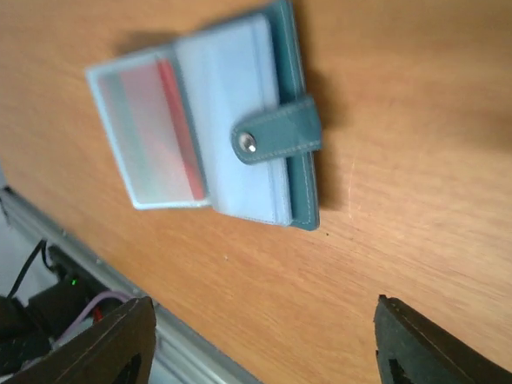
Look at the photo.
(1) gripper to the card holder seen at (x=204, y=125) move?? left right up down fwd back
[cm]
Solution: Left: 3.3 cm / up: 2.5 cm / forward: 11.1 cm
